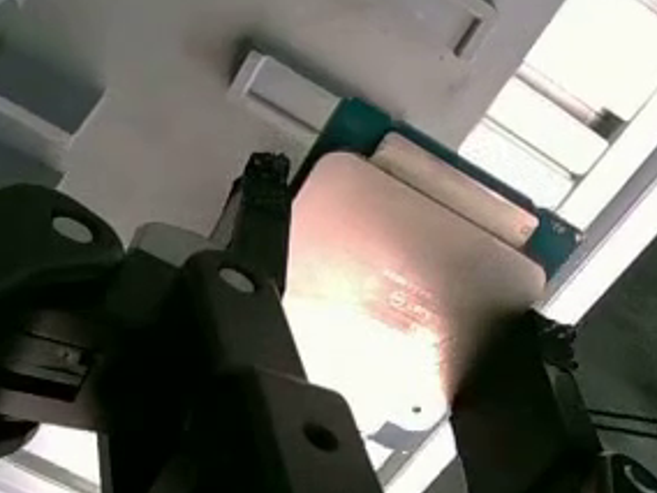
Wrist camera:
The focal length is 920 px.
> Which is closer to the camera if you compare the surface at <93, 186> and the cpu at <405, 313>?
cpu at <405, 313>
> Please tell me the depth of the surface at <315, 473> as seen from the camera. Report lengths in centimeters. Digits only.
7.9
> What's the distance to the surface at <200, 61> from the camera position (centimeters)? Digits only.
29.7
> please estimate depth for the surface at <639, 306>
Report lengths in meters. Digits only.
1.313
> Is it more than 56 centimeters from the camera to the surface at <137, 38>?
no
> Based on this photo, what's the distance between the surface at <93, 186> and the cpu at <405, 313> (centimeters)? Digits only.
19.3
